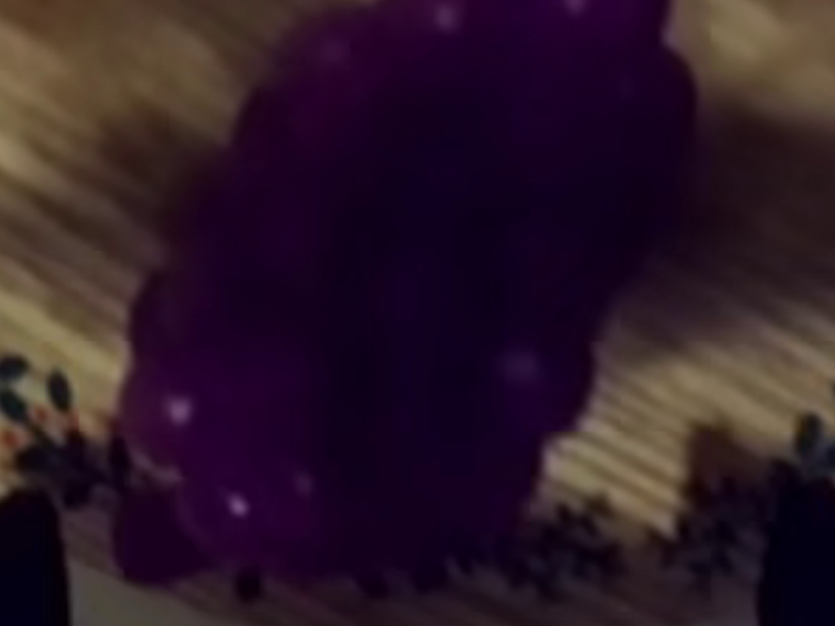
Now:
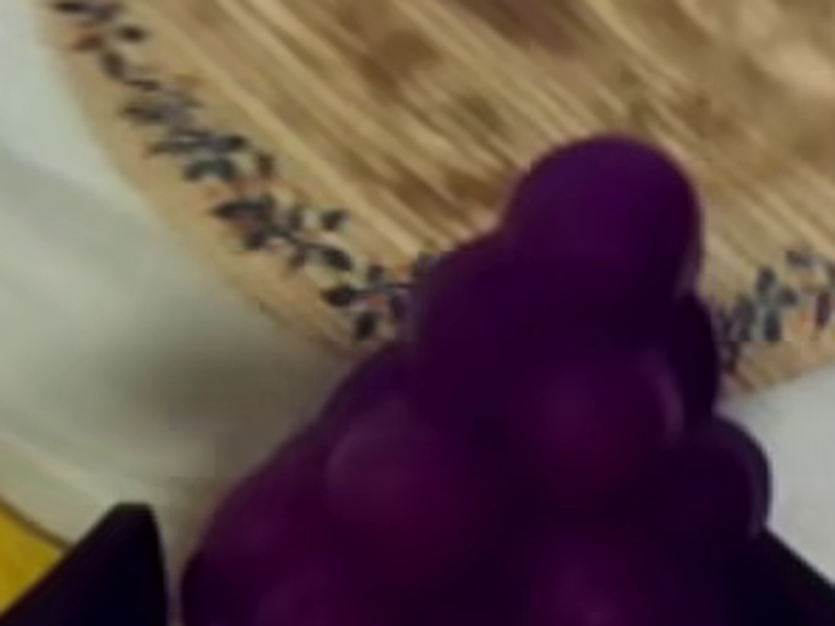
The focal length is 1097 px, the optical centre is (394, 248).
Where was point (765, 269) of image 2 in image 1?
[807, 417]
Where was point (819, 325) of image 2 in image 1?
out of view
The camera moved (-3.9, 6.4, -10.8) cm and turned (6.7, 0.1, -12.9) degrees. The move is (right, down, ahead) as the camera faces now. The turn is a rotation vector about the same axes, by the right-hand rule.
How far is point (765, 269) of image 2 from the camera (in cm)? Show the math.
Same point in image 1: (807, 417)
Lens distortion: too large to triangulate
Estimated depth ≈ 29.7 cm
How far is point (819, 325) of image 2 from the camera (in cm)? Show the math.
Same point in image 1: out of view, so can't triangulate
Estimated depth ≈ 29.4 cm
